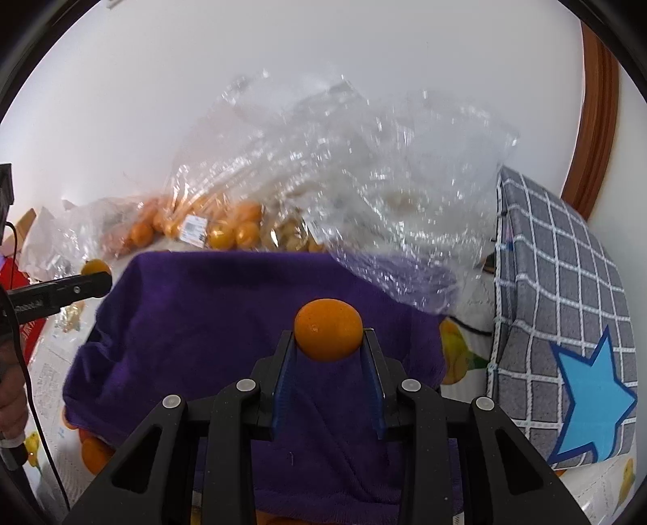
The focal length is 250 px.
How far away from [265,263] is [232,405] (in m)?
0.179

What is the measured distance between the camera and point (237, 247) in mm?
288

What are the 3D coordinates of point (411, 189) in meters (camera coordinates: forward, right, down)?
(0.210, 0.076, -0.079)

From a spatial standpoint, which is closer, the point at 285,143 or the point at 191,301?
the point at 191,301

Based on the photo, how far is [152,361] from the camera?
0.606 feet

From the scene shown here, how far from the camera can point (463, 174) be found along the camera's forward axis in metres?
0.162

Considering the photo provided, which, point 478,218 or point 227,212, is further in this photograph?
point 227,212

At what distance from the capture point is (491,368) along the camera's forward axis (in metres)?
0.158

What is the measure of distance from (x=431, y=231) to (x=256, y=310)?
0.179 meters

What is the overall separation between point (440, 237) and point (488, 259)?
0.101 metres

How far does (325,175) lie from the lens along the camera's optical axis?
9.67 inches

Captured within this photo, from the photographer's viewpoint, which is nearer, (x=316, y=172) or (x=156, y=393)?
(x=156, y=393)

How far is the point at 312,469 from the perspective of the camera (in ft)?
0.427

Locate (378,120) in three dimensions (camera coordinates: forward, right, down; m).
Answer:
(0.239, 0.056, -0.175)

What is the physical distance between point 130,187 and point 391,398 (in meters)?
0.558

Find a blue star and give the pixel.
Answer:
(593,397)

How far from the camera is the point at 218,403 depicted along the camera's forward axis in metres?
0.064

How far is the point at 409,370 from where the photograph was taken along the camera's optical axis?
164 millimetres
